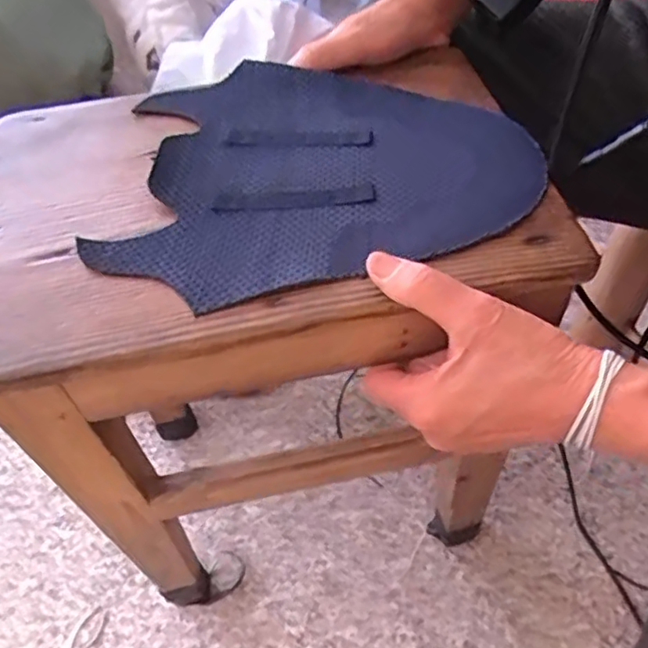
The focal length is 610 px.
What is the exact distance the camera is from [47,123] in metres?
0.415

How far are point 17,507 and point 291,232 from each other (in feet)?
1.754

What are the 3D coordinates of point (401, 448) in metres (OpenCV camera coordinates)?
(0.056, 0.090, 0.443)

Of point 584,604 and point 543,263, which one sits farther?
point 584,604

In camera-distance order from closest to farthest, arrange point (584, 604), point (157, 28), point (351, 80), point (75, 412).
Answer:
point (75, 412)
point (351, 80)
point (584, 604)
point (157, 28)

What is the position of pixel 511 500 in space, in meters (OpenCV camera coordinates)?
(0.199, 0.187, 0.648)

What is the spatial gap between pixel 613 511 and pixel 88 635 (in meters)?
0.546

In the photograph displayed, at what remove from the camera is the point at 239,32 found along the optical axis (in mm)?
915

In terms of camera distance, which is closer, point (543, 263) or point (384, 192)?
point (543, 263)

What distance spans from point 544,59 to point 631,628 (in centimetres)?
51.9

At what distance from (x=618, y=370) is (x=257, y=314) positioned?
0.168 meters

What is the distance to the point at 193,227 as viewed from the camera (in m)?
0.339

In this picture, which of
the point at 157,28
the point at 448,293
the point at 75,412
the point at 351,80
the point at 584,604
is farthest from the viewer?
the point at 157,28

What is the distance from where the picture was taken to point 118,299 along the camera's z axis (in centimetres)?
31.1

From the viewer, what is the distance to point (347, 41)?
0.419m

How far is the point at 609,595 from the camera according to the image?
59.3cm

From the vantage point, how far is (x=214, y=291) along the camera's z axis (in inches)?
12.17

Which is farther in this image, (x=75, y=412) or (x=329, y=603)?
(x=329, y=603)

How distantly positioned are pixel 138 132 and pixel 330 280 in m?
0.189

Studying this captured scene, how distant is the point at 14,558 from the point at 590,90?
709 mm

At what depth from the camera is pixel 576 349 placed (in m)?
0.284

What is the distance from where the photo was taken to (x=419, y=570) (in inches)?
24.23

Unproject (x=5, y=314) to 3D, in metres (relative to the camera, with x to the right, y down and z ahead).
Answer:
(-0.161, -0.005, 0.309)
